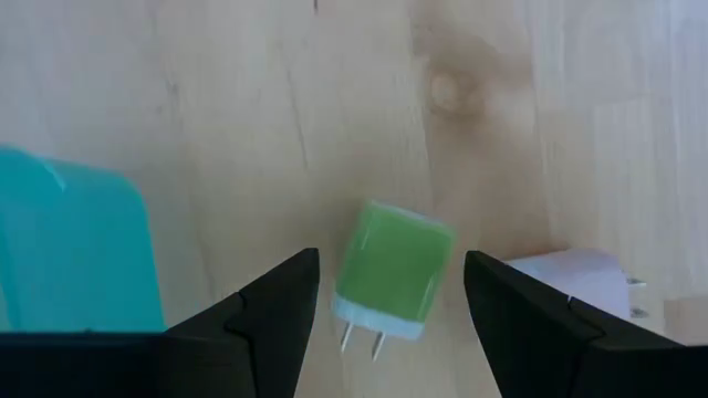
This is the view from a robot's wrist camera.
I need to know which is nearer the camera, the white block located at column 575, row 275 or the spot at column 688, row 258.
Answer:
The white block located at column 575, row 275.
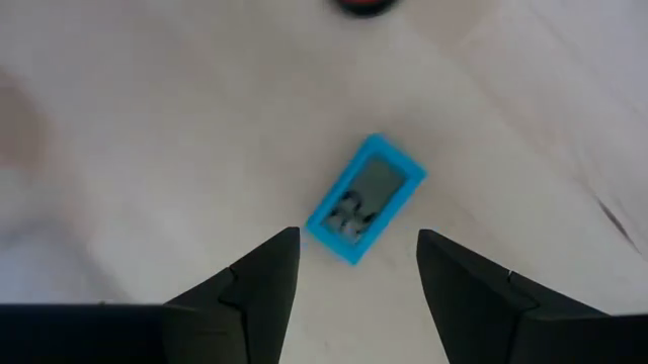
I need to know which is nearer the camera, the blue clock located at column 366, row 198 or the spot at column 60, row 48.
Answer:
The blue clock located at column 366, row 198.
